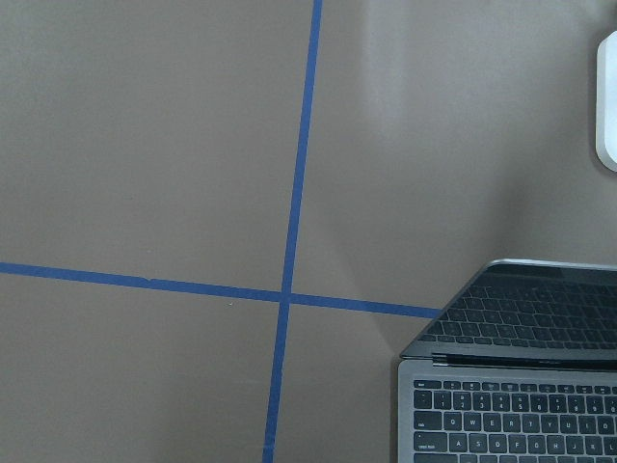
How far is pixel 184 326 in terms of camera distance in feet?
1.41

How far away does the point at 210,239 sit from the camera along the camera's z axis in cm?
44.6

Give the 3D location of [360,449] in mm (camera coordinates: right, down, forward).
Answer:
(48, 202, 419)

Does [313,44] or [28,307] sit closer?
[28,307]

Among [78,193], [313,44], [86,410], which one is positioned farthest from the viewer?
[313,44]

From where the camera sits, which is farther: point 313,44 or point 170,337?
point 313,44

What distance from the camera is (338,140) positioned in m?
0.48

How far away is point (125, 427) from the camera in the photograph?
40.8 cm

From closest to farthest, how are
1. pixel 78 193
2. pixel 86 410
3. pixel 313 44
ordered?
pixel 86 410, pixel 78 193, pixel 313 44

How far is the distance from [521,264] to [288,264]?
0.24m

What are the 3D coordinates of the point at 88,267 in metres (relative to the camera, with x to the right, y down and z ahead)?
(-0.213, 0.033, 0.433)

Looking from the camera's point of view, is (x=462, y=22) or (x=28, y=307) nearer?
(x=28, y=307)

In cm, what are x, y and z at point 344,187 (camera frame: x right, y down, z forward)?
(3.8, -4.8, 46.7)

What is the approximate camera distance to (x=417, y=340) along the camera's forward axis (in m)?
0.38

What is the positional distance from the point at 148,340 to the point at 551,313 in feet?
1.14

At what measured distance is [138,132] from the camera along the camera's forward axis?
462 millimetres

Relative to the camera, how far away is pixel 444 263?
459 millimetres

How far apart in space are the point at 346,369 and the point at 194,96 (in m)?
0.32

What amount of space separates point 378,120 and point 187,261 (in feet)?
0.82

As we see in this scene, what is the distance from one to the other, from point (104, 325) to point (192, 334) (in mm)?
83

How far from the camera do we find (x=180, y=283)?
43.6cm

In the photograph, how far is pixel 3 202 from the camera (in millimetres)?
439

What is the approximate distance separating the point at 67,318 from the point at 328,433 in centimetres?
26.9
